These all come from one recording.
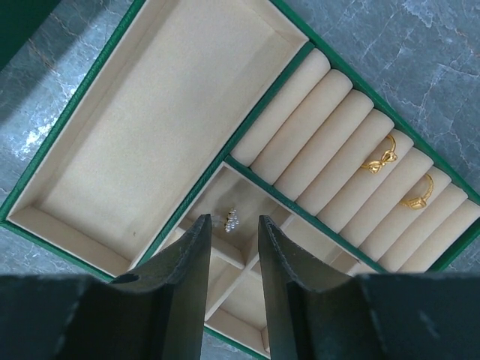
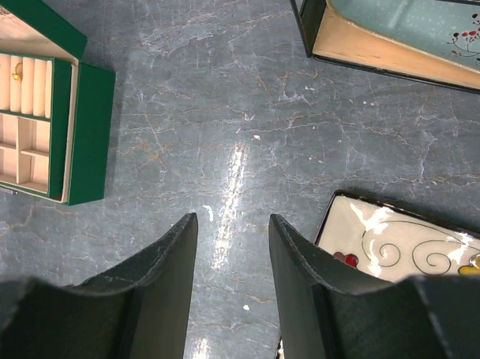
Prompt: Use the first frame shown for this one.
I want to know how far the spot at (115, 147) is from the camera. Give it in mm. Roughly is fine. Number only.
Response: 148

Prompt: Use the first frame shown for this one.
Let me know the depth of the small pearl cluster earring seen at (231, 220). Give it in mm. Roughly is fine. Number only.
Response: 163

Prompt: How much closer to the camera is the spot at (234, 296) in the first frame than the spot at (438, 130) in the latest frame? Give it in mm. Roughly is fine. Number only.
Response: 110

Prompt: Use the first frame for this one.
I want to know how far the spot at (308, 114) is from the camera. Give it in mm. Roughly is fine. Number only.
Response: 141

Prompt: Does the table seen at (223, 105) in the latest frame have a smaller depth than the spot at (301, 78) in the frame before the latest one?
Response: Nope

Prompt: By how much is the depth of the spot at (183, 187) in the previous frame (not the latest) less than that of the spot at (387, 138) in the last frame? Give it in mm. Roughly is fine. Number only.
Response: 150

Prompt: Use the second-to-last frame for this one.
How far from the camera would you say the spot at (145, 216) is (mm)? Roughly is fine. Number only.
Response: 160

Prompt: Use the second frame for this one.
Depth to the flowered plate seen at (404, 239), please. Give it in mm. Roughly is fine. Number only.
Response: 297

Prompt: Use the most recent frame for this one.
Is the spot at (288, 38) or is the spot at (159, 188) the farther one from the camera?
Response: spot at (159, 188)

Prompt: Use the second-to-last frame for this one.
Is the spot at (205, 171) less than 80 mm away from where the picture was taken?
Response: Nope

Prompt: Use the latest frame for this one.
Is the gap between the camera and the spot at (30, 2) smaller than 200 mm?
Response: Nope

